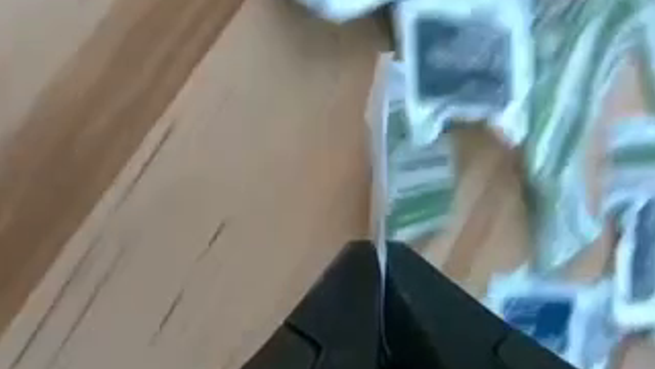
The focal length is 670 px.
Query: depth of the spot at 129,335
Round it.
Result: 12 cm.
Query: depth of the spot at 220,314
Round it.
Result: 13 cm.
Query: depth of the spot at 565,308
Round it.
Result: 22 cm.
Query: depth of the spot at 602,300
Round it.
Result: 24 cm.
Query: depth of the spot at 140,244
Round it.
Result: 12 cm.
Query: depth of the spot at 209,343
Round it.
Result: 13 cm.
